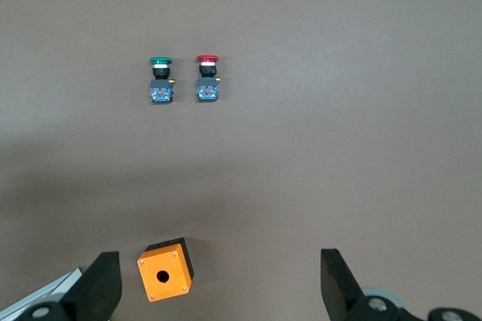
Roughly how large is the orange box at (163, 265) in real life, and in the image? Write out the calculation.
Physical size ≈ 8.6 cm
Endpoints: (159, 247), (172, 296)
Apparent size = √((172 - 159)² + (296 - 247)²) = 51 px
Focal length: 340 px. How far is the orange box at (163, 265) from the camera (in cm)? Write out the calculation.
Distance = focal length · physical size / apparent size = 340 · 8.6 / 51 = 57.3 cm
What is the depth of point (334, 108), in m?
0.617
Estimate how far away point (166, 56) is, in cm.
61.6
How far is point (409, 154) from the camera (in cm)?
62.0
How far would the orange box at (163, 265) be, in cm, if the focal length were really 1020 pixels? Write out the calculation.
Distance = focal length · physical size / apparent size = 1020 · 8.6 / 51 = 172.0 cm
